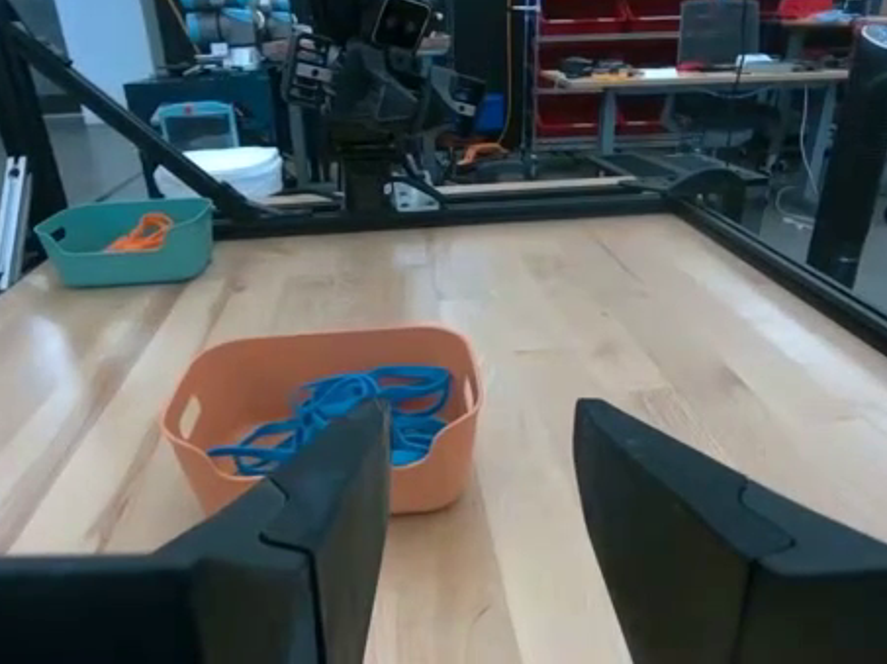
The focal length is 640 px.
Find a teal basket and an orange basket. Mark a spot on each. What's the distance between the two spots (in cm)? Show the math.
Teal basket: pixel (83, 230), depth ≈ 66.0 cm
Orange basket: pixel (243, 379), depth ≈ 36.3 cm
Difference in the image plane ≈ 28.4 cm
Depth difference = 66.0 − 36.3 = 29.7 cm
Total distance = √(difference in the image plane² + depth difference²) = √(28.4² + 29.7²) = 41.1 cm
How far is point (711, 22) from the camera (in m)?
3.103
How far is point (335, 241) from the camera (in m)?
0.713
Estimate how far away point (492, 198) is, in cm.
77.8
